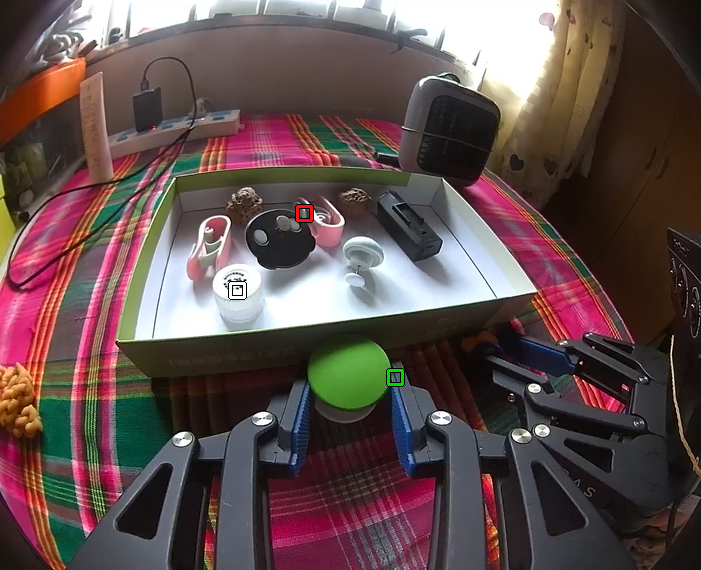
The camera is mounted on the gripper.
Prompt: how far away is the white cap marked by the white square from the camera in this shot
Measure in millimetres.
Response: Roughly 127 millimetres.

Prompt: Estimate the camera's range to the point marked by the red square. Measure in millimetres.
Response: Roughly 187 millimetres.

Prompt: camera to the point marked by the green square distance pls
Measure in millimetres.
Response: Roughly 105 millimetres.

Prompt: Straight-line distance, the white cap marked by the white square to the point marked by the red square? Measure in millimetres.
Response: Roughly 86 millimetres.

